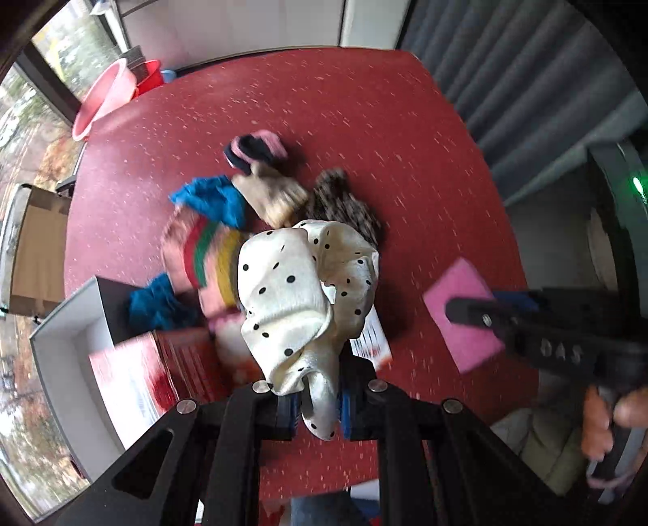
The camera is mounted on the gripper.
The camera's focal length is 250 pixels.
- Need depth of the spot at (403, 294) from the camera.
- Estimated at 27.6 centimeters.
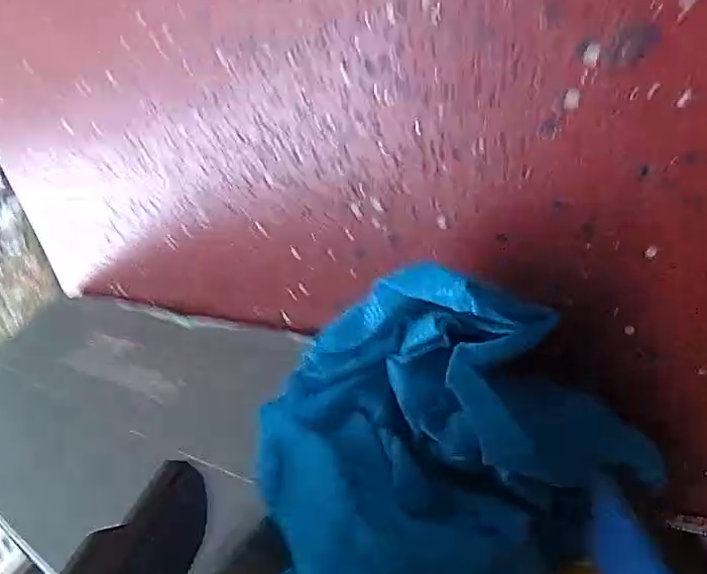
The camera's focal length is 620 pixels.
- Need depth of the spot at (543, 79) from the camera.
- Estimated at 9.5 centimeters.
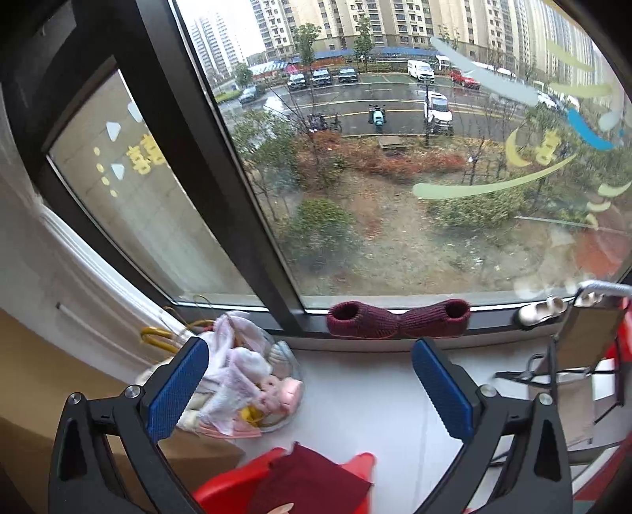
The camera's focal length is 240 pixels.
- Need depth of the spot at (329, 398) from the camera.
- Estimated at 83.7 centimeters.
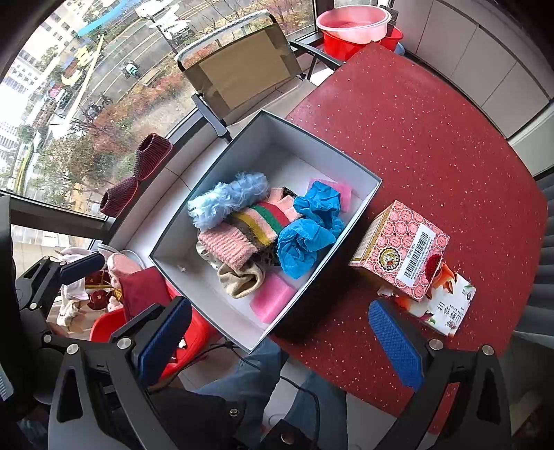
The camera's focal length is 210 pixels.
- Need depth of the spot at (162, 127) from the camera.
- Estimated at 181.2 centimeters.
